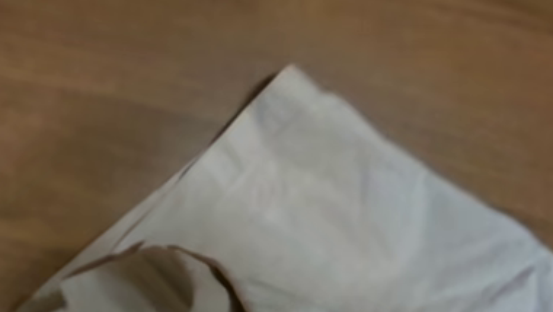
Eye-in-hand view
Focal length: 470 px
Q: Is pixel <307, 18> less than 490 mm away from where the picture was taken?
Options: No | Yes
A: Yes
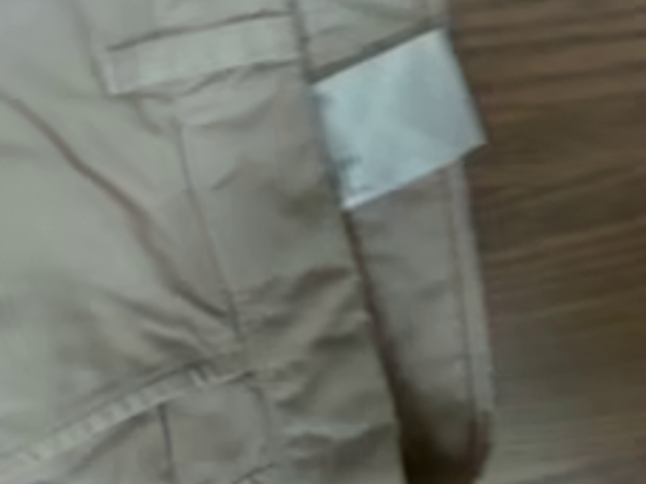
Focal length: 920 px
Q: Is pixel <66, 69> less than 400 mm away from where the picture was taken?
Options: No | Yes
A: Yes
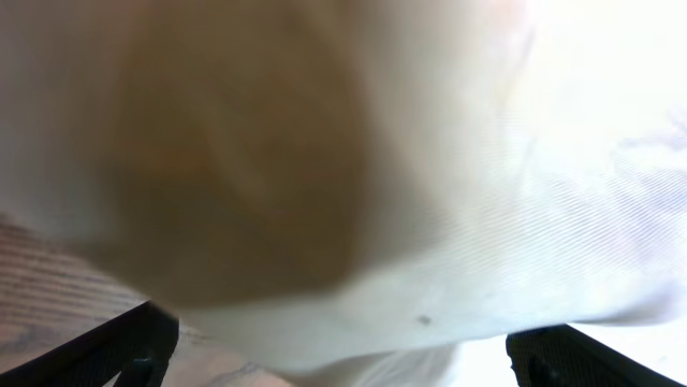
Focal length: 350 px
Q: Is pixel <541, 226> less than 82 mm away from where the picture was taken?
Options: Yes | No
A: No
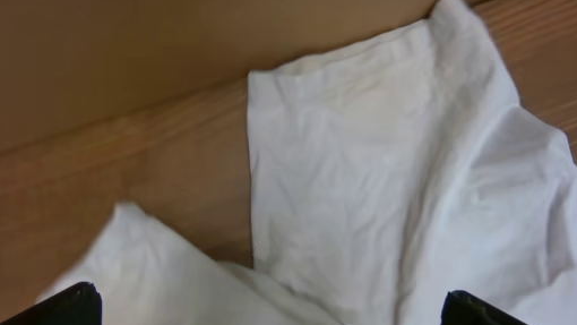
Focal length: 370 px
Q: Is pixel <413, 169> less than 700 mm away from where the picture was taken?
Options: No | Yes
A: Yes
